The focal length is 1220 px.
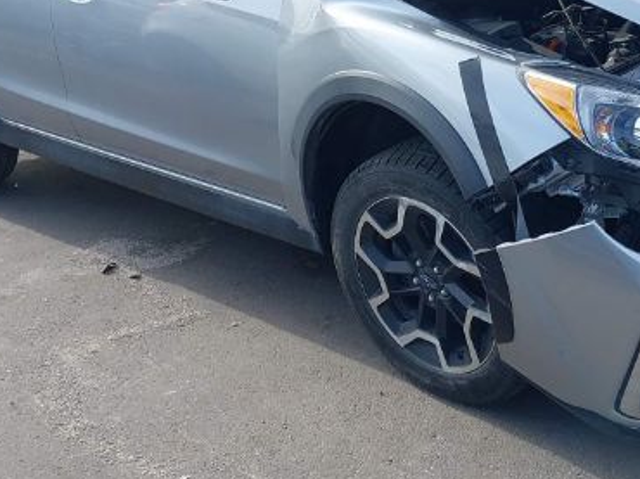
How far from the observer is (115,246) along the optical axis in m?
5.24

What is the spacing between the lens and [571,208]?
3208 millimetres

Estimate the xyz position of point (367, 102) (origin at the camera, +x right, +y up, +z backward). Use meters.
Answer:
(0.14, 0.40, -3.56)

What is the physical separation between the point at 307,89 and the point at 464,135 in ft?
2.18

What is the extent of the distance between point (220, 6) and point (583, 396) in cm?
174

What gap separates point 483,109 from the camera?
3183 mm

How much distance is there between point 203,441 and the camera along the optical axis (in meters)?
3.76

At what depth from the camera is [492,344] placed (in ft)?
11.5

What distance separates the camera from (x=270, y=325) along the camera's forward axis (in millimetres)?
4390

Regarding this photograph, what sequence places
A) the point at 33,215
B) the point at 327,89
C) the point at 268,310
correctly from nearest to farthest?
the point at 327,89
the point at 268,310
the point at 33,215

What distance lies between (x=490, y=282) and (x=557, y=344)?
243 mm

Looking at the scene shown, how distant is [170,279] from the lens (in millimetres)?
4853

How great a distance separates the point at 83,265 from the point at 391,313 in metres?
1.76

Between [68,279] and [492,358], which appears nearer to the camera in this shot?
[492,358]

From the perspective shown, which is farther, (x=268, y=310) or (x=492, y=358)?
(x=268, y=310)

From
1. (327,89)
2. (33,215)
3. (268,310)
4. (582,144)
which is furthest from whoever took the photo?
(33,215)

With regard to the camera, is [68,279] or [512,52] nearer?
[512,52]

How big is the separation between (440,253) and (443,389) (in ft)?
1.48

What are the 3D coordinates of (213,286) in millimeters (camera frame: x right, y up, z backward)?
(-401, -174, -4749)

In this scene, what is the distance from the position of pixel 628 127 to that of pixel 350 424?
129 cm

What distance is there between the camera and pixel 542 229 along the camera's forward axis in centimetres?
323

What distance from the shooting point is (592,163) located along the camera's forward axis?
3.04 metres

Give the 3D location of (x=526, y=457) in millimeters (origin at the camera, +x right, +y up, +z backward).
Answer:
(586, -614, -3488)
